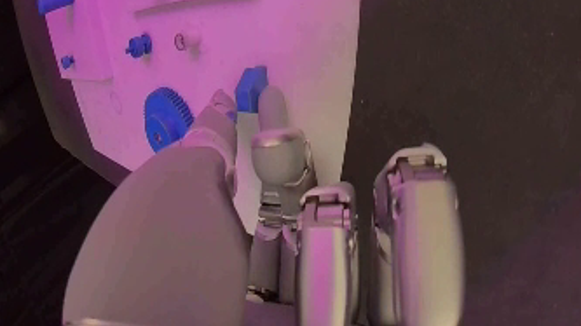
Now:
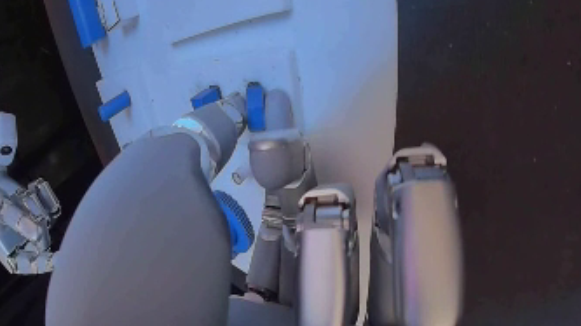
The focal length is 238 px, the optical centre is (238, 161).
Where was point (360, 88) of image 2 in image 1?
out of view
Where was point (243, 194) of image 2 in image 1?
[185, 79]
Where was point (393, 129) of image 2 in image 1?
out of view
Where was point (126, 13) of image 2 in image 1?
out of view
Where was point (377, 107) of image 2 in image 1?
out of view
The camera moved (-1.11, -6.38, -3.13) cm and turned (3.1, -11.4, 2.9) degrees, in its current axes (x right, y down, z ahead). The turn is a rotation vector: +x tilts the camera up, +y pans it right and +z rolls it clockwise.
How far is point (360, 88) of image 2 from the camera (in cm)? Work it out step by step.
Same point in image 1: out of view, so can't triangulate
Depth by eye ~ 11.0 cm
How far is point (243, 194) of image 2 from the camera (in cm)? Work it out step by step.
Same point in image 1: (185, 79)
Lens distortion: too large to triangulate
Depth by eye ~ 21.6 cm
